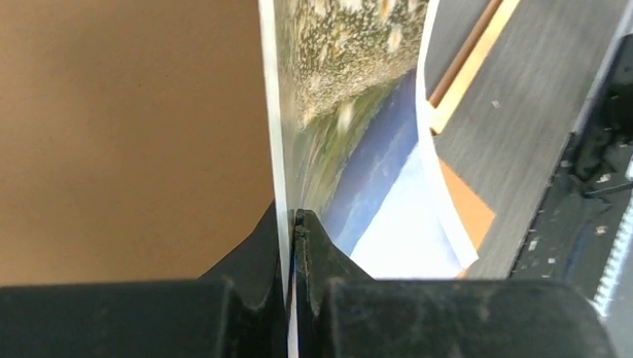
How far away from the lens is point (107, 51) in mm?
293

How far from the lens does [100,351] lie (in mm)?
32

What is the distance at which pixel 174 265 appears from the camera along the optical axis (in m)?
0.302

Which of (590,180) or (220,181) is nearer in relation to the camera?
(220,181)

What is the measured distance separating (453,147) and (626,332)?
0.940ft

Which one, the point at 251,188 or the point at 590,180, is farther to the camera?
the point at 590,180

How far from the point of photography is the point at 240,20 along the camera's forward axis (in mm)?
333

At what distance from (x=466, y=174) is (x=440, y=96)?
0.077m

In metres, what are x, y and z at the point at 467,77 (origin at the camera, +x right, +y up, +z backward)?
(0.135, 0.091, -0.398)

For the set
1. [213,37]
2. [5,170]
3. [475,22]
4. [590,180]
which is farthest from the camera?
[590,180]

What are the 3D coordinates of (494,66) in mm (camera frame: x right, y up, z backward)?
(175, 111, -437)

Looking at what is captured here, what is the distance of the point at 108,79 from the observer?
0.293 metres

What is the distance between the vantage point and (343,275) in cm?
8.7

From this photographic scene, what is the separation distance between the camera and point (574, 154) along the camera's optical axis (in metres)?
0.469

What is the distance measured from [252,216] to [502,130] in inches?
10.35

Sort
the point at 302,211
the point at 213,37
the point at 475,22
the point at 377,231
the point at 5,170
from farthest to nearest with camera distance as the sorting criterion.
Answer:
the point at 475,22
the point at 377,231
the point at 213,37
the point at 5,170
the point at 302,211

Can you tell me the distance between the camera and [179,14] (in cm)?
31.4

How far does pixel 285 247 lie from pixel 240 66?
10.00 inches

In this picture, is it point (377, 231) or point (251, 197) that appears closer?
point (251, 197)

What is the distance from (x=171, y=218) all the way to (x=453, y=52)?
0.956 ft

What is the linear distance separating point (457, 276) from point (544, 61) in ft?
0.816

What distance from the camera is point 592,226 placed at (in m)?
0.473

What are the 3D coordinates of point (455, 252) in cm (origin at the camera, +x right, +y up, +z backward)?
(12.2, -6.4, -39.5)
